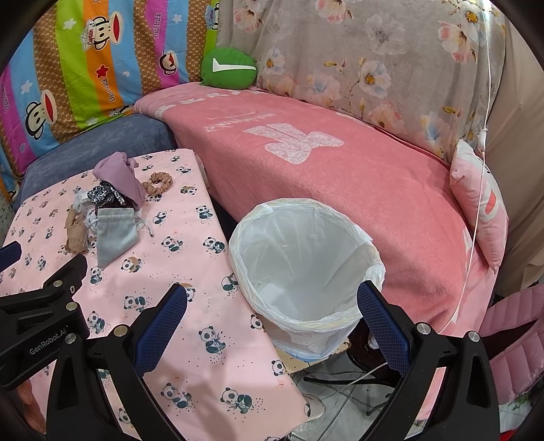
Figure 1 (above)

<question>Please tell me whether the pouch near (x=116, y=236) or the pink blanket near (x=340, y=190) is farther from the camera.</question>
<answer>the pink blanket</answer>
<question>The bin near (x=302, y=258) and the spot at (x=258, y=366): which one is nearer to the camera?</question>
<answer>the spot at (x=258, y=366)</answer>
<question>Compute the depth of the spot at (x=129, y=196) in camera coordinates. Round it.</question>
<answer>roughly 0.28 metres</answer>
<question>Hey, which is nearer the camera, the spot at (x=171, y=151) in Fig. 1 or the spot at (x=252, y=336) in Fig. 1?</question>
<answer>the spot at (x=252, y=336) in Fig. 1</answer>
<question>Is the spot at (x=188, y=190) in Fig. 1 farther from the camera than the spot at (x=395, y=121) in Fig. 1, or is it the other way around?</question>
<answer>the spot at (x=395, y=121) in Fig. 1</answer>
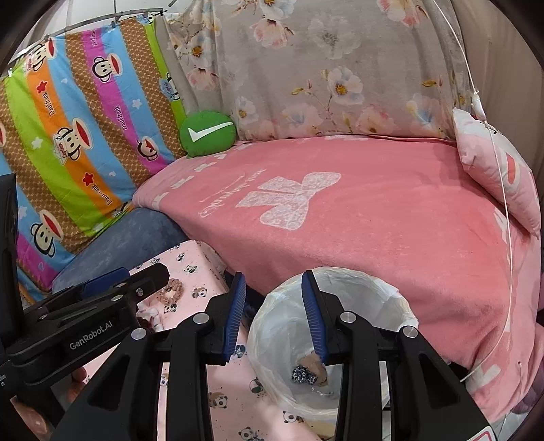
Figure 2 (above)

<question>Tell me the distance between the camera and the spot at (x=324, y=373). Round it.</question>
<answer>roughly 0.38 metres</answer>
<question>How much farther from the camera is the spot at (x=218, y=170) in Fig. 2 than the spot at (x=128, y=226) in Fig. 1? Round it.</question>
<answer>0.57 metres</answer>
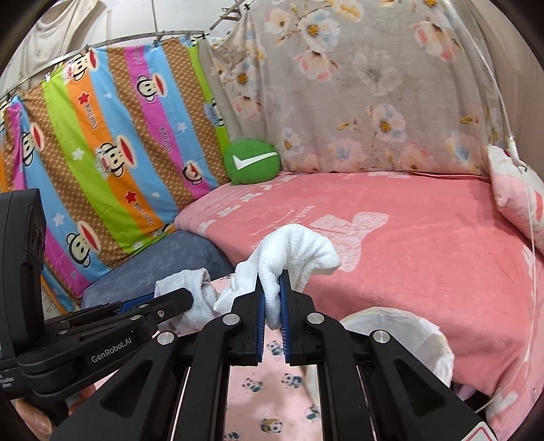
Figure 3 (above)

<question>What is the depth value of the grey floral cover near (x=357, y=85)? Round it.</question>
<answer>roughly 0.68 metres</answer>
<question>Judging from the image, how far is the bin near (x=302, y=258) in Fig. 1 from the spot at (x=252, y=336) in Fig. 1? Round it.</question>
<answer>roughly 0.27 metres</answer>
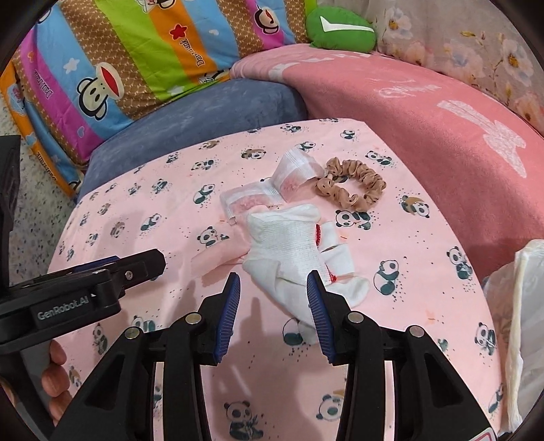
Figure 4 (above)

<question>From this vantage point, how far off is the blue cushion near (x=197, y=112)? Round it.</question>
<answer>roughly 0.51 metres</answer>
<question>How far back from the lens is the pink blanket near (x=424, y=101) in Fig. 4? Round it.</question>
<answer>roughly 0.26 metres</answer>
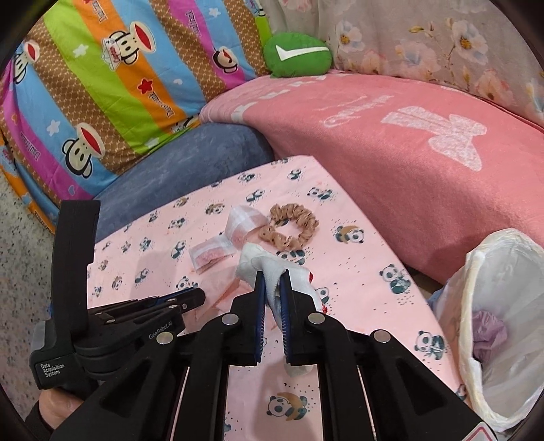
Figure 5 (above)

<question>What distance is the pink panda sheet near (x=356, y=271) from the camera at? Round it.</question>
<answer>roughly 0.21 metres</answer>
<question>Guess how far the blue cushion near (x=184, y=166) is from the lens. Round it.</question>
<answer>roughly 0.56 metres</answer>
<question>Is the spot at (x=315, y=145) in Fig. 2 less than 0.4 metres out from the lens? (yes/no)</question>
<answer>no</answer>
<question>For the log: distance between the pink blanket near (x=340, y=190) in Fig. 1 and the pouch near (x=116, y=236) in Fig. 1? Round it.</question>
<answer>roughly 0.42 metres</answer>
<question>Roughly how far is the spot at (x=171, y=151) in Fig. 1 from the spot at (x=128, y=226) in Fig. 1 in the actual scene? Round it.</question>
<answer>roughly 0.33 metres</answer>
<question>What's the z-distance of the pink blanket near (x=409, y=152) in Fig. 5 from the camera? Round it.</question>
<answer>roughly 0.26 metres</answer>
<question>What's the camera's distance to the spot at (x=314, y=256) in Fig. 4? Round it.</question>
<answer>roughly 0.15 metres</answer>
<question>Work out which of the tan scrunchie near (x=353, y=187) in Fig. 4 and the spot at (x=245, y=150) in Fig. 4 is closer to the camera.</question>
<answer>the tan scrunchie near (x=353, y=187) in Fig. 4</answer>
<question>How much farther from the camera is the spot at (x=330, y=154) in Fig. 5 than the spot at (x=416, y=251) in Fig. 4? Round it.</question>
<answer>0.24 metres</answer>
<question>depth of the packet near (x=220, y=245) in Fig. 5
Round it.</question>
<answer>roughly 0.27 metres</answer>
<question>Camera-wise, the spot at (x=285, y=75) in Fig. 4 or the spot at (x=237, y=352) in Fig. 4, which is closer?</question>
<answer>the spot at (x=237, y=352) in Fig. 4</answer>
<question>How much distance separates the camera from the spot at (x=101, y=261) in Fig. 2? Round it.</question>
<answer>roughly 0.63 metres</answer>
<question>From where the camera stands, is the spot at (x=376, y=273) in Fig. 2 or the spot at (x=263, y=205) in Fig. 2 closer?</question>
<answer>the spot at (x=376, y=273) in Fig. 2</answer>
